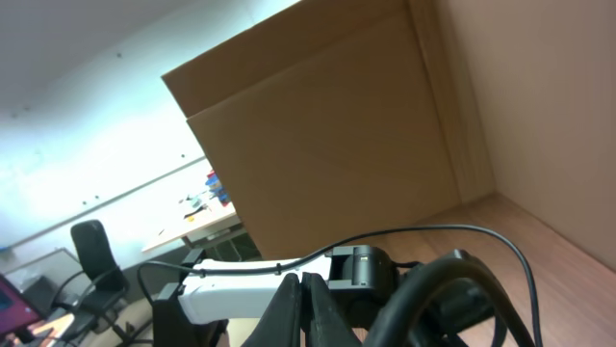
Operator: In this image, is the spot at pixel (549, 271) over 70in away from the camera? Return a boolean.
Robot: False
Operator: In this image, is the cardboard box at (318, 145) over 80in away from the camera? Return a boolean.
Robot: False
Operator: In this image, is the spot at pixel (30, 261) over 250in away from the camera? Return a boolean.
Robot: False
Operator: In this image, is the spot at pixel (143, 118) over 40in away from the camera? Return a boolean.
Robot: True
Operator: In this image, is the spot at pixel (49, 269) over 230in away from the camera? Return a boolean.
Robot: False
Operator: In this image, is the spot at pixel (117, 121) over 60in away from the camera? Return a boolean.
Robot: True
